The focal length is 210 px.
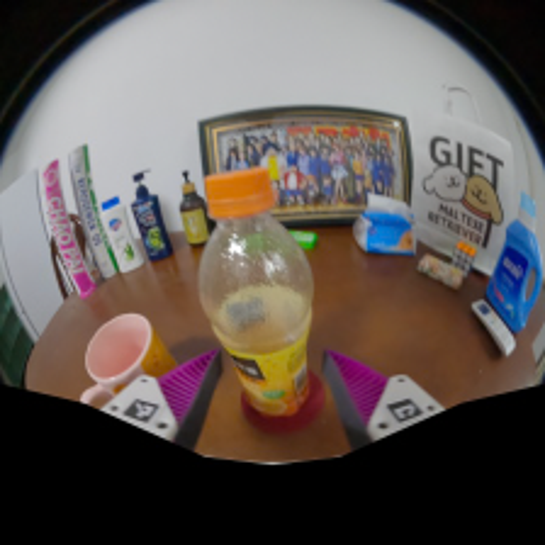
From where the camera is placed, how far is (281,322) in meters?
0.10

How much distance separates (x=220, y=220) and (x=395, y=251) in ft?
1.45

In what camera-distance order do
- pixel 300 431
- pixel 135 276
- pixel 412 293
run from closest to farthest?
pixel 300 431 < pixel 412 293 < pixel 135 276

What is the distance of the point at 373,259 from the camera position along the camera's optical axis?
419 mm

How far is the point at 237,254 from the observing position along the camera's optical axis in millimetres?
96

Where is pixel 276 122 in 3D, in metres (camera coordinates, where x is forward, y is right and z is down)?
(0.478, 0.006, -0.407)

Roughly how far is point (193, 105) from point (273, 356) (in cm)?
72.6

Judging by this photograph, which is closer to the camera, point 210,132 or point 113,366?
point 113,366

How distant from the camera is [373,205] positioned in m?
0.40

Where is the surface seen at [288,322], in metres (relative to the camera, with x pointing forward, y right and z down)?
(0.106, 0.007, 0.026)

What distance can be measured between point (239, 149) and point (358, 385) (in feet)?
1.96

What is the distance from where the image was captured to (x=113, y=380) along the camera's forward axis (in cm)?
12.0

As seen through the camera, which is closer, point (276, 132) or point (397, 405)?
point (397, 405)

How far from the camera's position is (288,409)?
17.0cm

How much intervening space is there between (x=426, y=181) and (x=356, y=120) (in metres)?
0.26

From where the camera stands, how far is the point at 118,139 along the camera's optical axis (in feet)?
1.65

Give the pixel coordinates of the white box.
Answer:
(463,183)

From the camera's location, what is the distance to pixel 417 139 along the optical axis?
1.154 feet
